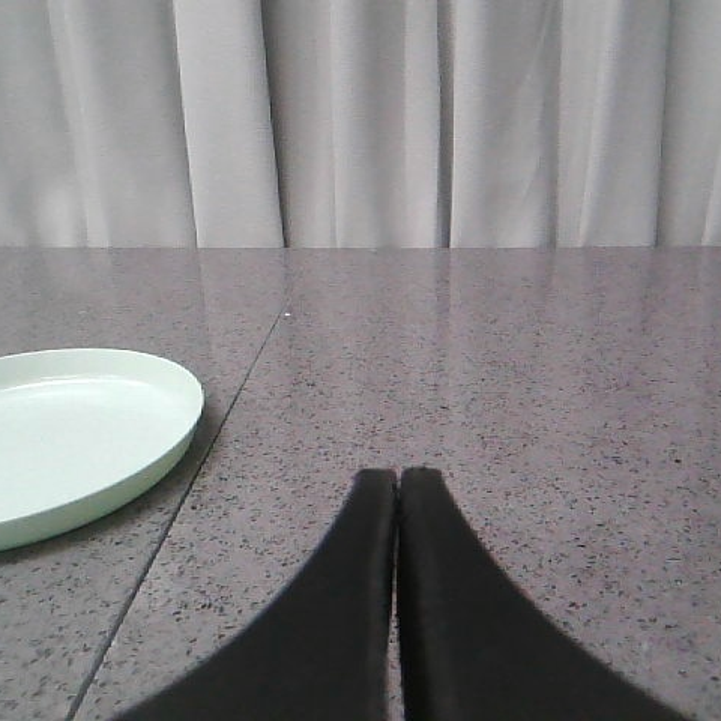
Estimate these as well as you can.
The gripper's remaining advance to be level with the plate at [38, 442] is 0.238 metres.
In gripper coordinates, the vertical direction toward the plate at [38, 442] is down.
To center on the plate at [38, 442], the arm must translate left.
